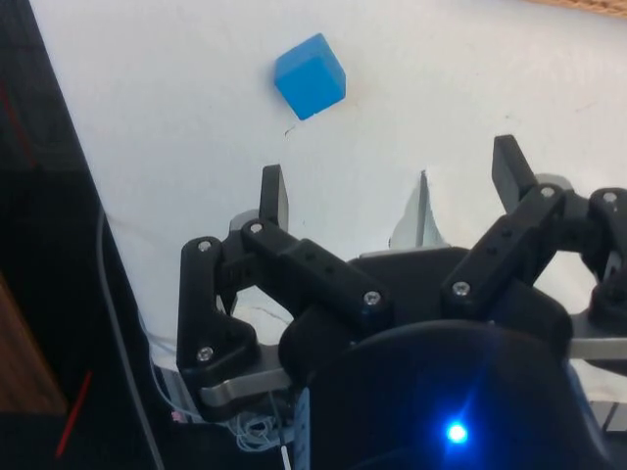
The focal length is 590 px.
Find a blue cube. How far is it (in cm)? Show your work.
Pixel: (311, 74)
Opposite edges: (292, 49), (327, 108)
Size in pixels = sqrt((327 - 292)^2 + (108 - 49)^2) = 69 px
Physical size: about 6.6 cm
Depth = focal length * physical size / size in pixels = 590 * 6.6 / 69 = 56.4 cm
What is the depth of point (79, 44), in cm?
58.9
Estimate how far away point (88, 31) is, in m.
0.579
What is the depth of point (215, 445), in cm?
100.6
